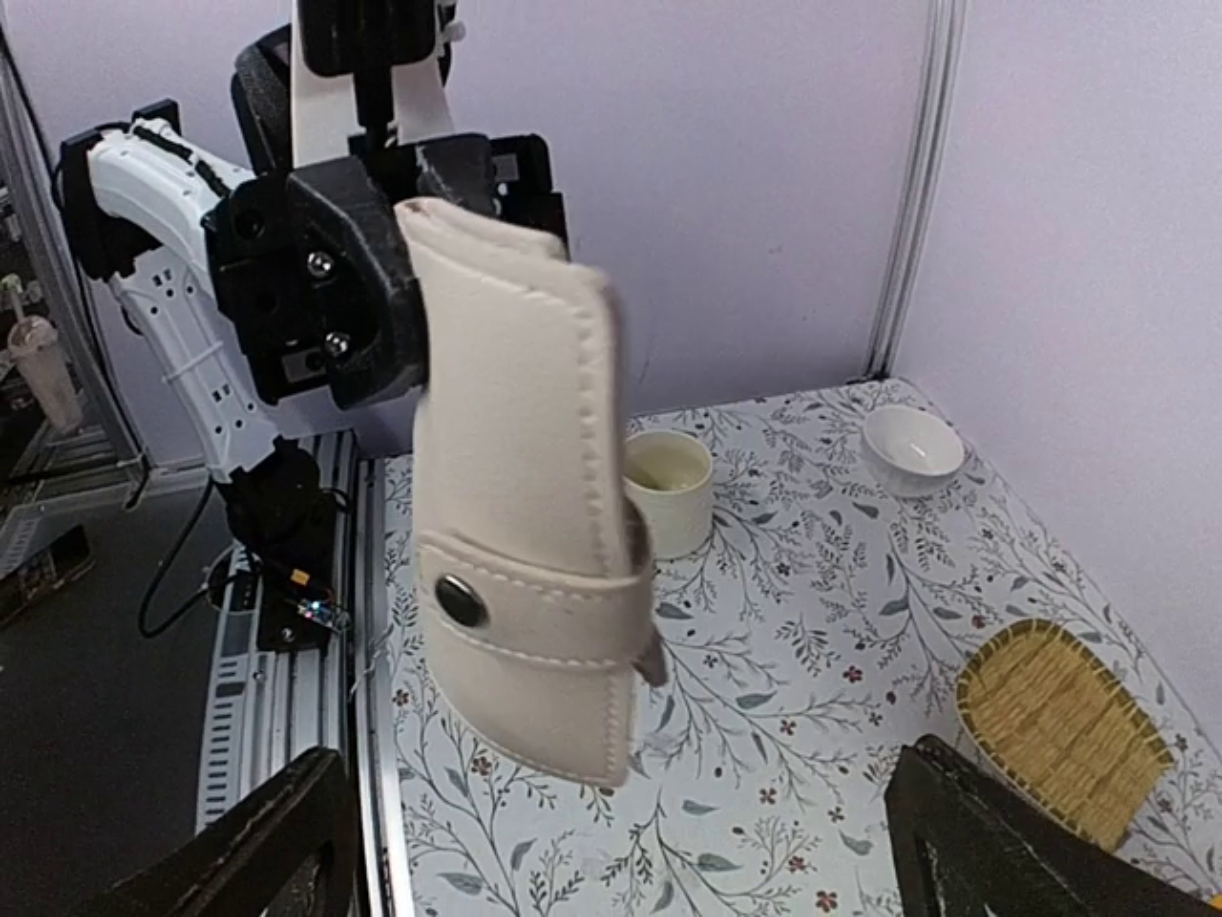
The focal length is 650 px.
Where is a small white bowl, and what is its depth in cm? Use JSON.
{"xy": [927, 449], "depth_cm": 68.0}
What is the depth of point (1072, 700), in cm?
45.0
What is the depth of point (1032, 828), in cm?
5.9
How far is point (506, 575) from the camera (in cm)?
9.2
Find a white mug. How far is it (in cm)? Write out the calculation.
Position in the image: (669, 463)
Opposite edges: (668, 430), (668, 558)
Span in the image = 558 − 430 = 128 px
Real span ≈ 12.0 cm
Depth = focal length × real span / span in the image = 650 × 12.0 / 128 = 60.9 cm
